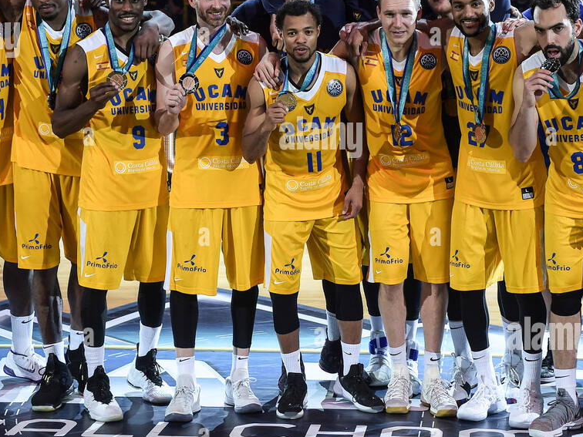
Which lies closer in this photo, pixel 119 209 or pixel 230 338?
pixel 119 209

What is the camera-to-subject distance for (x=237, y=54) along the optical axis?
4969mm

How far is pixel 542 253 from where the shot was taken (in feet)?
15.9

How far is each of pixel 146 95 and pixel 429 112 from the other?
4.72 ft

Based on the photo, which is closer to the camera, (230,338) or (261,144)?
(261,144)

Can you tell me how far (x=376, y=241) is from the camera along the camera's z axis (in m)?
4.96

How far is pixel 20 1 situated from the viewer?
17.0ft

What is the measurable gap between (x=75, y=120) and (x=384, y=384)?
2198mm

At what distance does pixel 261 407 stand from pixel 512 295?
143cm

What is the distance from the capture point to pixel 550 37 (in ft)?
14.3

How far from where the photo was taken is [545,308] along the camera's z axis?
493cm

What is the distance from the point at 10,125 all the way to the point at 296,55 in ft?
5.46

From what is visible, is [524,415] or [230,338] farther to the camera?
[230,338]

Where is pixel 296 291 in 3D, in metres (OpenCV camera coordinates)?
(0.03, 0.37, 5.03)

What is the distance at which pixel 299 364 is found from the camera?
199 inches

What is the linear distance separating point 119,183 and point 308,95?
1049mm

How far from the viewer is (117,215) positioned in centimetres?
497

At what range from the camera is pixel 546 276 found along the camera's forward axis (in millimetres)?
4916

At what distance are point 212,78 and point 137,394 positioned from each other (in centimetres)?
177

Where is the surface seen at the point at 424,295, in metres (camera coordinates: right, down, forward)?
(0.68, 0.39, 5.01)

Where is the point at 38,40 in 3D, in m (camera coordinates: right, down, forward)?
(-1.31, -0.92, 5.06)
